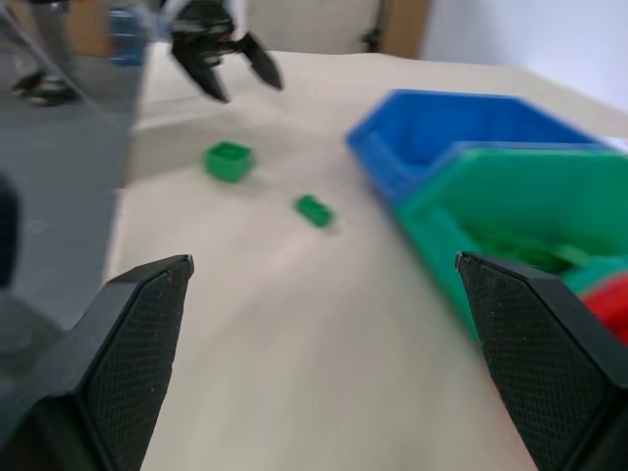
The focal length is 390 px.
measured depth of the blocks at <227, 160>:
32.5cm
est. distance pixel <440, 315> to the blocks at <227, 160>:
20.5cm
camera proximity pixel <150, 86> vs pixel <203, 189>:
pixel <203, 189>
